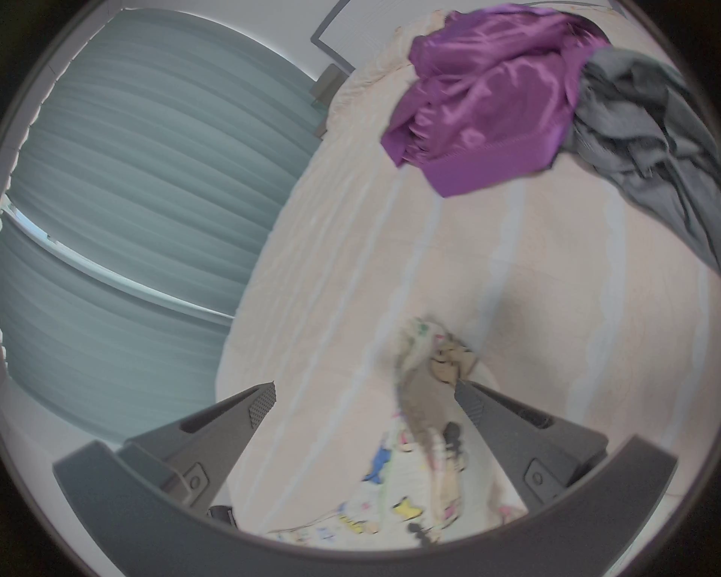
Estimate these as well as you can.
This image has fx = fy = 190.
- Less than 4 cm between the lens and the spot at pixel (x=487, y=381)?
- Nope
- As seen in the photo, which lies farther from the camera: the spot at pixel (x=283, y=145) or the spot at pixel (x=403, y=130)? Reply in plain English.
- The spot at pixel (x=283, y=145), I'd say.
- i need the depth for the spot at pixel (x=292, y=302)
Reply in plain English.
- Estimated at 33.9 cm.
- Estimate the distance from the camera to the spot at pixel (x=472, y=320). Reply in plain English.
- About 11.6 cm from the camera.
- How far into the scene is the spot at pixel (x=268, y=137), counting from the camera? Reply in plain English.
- 96.1 cm or so.
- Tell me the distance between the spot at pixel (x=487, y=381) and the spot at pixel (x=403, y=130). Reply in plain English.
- It's about 24.9 cm.
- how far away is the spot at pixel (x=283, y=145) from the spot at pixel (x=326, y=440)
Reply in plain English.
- I'd say 146.3 cm.
